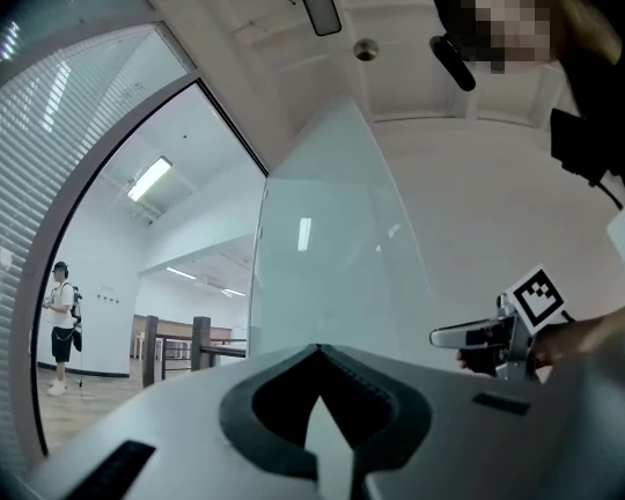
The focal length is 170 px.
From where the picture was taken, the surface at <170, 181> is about 2.55 metres away.
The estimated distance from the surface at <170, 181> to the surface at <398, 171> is 3.51 metres.
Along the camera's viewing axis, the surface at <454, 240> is 0.96 metres out.
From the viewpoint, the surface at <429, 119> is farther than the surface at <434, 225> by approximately 0.64 metres.
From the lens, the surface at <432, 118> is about 1.68 metres away.
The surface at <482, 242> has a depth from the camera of 0.87 metres.
